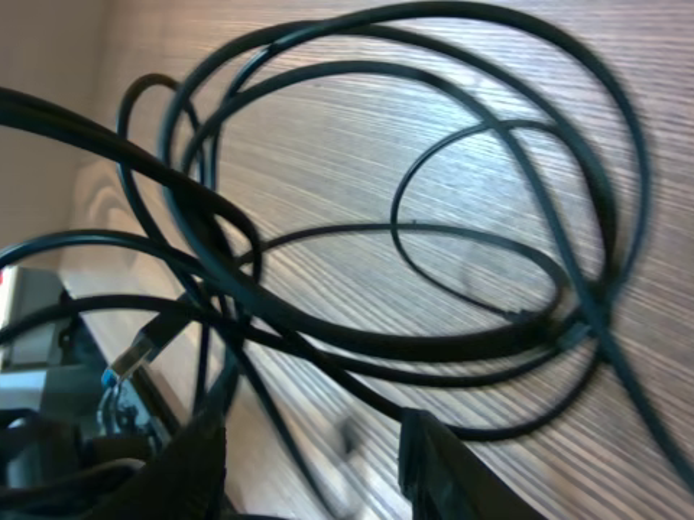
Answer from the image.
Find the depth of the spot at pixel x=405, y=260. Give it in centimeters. 28.3 centimeters
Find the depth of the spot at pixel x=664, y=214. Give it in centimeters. 19.5 centimeters
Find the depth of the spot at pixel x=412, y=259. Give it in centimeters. 28.0 centimeters
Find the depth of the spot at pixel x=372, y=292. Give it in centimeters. 29.9 centimeters
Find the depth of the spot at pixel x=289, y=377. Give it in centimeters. 34.9 centimeters
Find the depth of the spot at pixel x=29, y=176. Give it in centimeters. 74.9 centimeters
